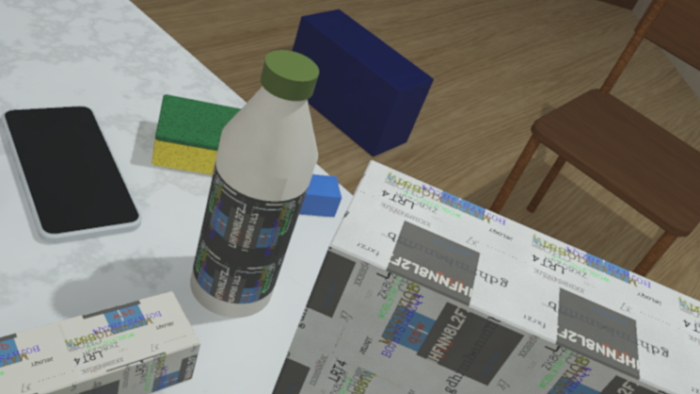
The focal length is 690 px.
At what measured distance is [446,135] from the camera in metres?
2.398

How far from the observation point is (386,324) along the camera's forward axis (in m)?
0.274

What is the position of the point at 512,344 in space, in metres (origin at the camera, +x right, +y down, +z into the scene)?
(0.062, 0.056, 0.261)

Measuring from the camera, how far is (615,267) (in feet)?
0.985

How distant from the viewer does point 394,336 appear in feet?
0.907

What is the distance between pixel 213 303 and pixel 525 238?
241 millimetres

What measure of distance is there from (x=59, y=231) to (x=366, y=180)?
10.68 inches

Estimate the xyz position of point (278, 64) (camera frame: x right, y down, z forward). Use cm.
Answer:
(-3.9, -7.1, 37.3)

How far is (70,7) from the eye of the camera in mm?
697

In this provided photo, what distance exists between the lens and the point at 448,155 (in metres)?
2.303

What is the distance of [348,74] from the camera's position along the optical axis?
212.2 centimetres

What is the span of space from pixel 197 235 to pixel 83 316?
0.442ft

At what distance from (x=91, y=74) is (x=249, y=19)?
205.7 centimetres

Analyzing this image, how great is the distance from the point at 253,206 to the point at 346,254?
0.156 m

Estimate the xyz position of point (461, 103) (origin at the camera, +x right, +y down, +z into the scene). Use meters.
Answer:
(0.422, -0.354, 2.602)

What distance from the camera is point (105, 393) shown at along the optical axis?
383 millimetres

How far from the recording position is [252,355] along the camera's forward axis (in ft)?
1.478
